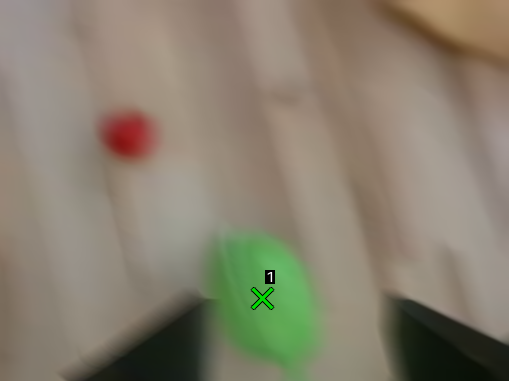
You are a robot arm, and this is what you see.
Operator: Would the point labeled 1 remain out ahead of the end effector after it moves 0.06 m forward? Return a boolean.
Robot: true
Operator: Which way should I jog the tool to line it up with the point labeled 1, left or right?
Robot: left
